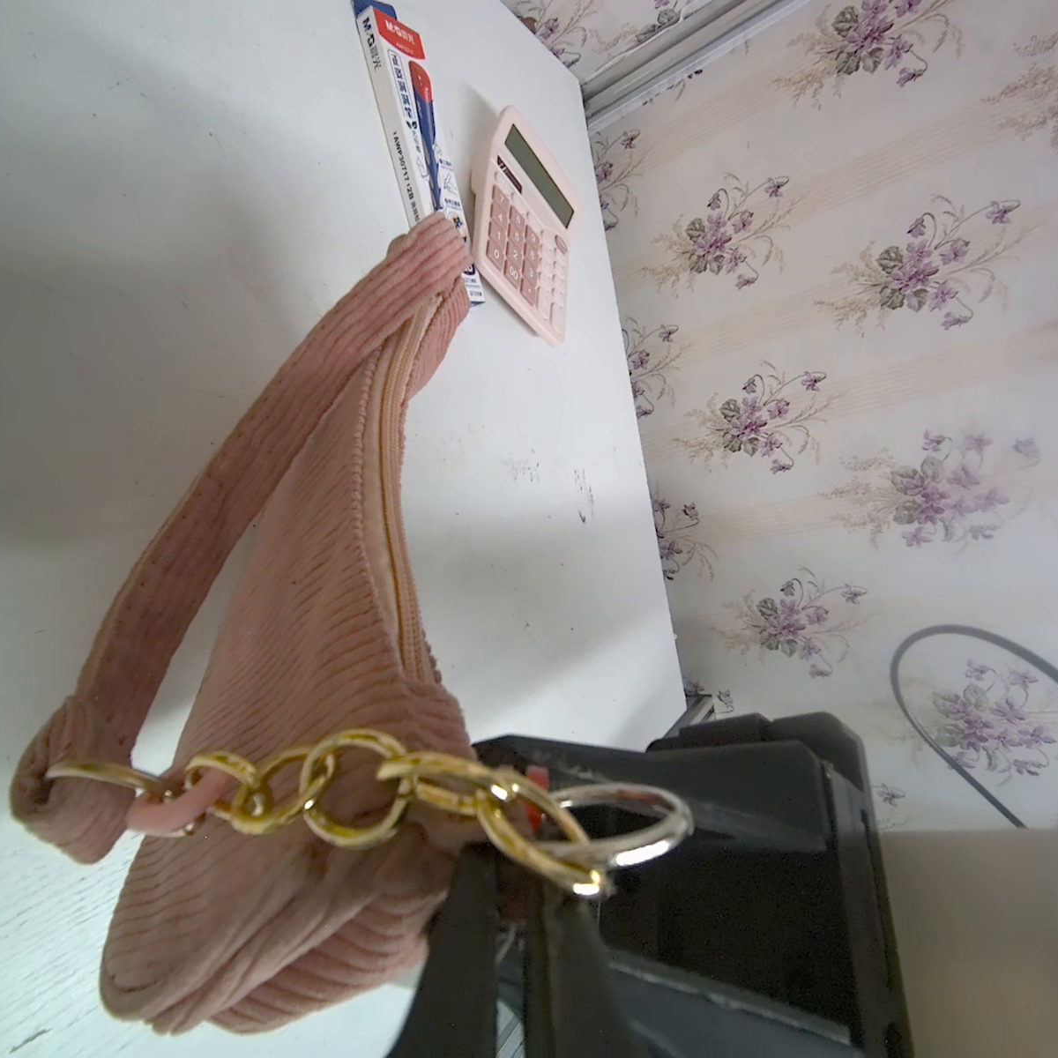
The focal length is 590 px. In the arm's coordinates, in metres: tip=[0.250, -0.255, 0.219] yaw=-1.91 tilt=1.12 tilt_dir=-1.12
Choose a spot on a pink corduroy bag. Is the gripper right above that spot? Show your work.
Pink corduroy bag: pixel (255, 927)
Going straight down, the gripper lands at: (518, 857)
Offset right in the picture ≈ -0.015 m
Offset up in the picture ≈ -0.015 m
Picture right, in the arm's axes = (cos(yaw), sin(yaw)) = (cos(-1.91), sin(-1.91)) = (-0.333, -0.943)
Picture up, in the arm's axes = (-sin(yaw), cos(yaw)) = (0.943, -0.333)
Move = offset right · picture right + offset up · picture up = -0.015 · (-0.333, -0.943) + (-0.015) · (0.943, -0.333) = (-0.009, 0.019) m
New position = tip + move = (0.250, -0.255) + (-0.009, 0.019) = (0.241, -0.236) m
Distance to move = √((-0.009)² + 0.019²) = 0.021 m
Lined up (within 0.02 m)? 0.021 ≥ 0.02, so no
